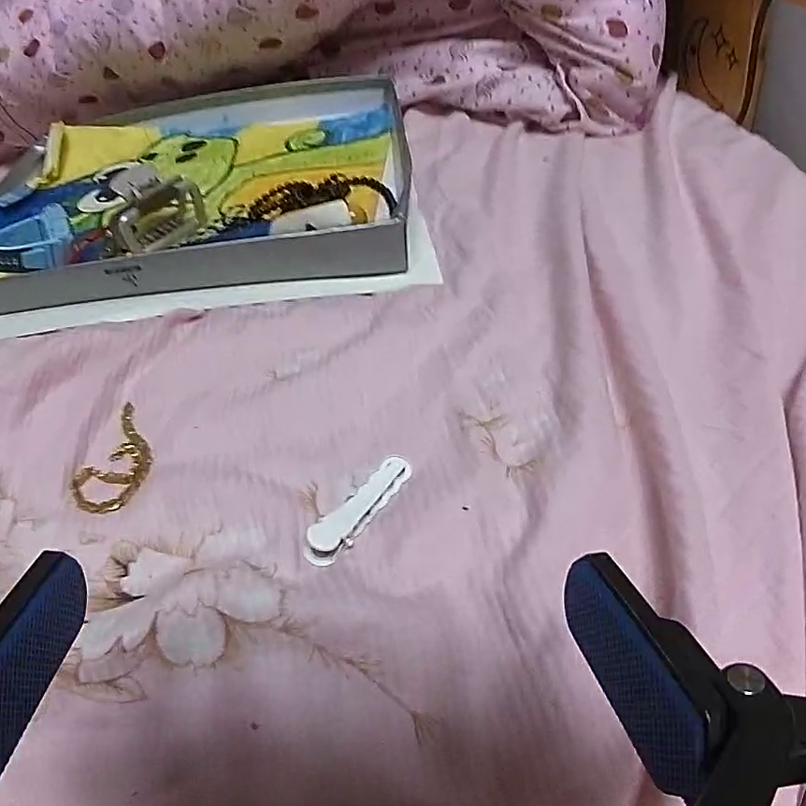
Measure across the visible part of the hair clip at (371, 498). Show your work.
Actual size ≈ 5.6 cm
Endpoints: (306, 558), (409, 464)
Apparent size = √((409 − 306)² + (558 − 464)²) = 139 px
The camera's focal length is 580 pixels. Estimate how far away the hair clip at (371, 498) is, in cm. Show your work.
Distance = focal length × actual size ÷ apparent size = 580 × 5.6 ÷ 139 = 23.4 cm
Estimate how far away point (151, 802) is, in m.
0.148
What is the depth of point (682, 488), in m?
0.182
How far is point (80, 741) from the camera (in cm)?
16.3
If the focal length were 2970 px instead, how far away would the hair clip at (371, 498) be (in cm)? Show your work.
Distance = focal length × actual size ÷ apparent size = 2970 × 5.6 ÷ 139 = 119.7 cm
